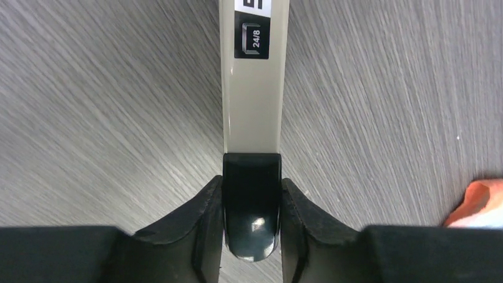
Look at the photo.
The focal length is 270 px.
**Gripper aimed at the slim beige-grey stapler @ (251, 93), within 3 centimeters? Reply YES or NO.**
NO

